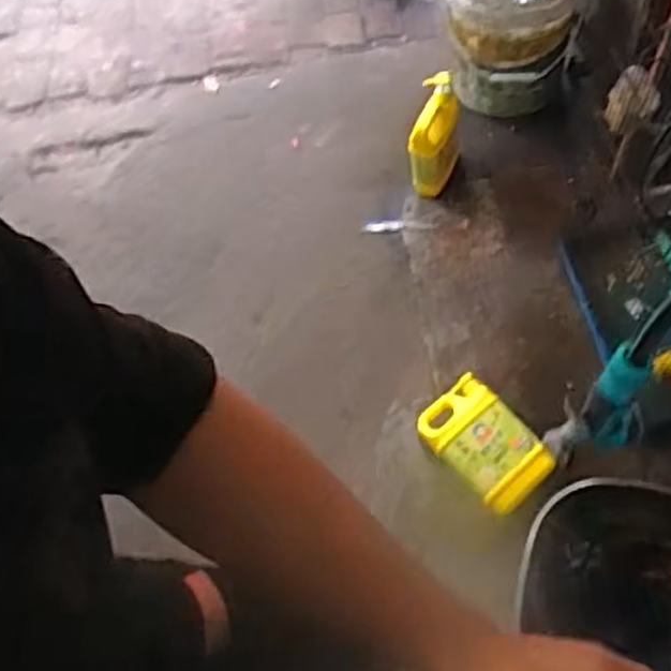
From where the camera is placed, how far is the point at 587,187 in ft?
5.225

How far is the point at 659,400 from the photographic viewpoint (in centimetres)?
139.9

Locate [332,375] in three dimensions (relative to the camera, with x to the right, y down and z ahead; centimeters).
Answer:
(-0.2, 7.6, 155.0)

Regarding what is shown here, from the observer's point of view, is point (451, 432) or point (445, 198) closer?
point (451, 432)

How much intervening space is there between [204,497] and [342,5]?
1.785m

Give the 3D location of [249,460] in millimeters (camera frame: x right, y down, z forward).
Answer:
(-46, 67, 447)

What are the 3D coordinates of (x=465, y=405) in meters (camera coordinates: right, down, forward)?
(0.242, 0.128, 1.442)

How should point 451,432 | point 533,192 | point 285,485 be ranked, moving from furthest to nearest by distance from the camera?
point 533,192
point 451,432
point 285,485

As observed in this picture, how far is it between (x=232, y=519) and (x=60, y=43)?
1.972 m

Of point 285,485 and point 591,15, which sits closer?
point 285,485

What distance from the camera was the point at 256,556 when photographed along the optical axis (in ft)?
1.479

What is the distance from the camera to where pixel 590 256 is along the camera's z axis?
153.8 cm

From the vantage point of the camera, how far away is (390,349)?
1.556 meters

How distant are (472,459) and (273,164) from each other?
796mm

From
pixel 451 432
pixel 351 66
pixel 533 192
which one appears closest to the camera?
pixel 451 432

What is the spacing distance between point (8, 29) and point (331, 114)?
0.995m

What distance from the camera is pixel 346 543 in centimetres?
44.5

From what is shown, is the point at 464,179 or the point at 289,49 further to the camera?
the point at 289,49

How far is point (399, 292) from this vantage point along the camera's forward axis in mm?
1607

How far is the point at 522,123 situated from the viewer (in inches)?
67.51

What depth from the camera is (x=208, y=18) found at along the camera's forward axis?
6.384 ft

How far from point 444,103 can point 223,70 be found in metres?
0.674

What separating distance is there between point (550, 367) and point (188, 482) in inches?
44.63
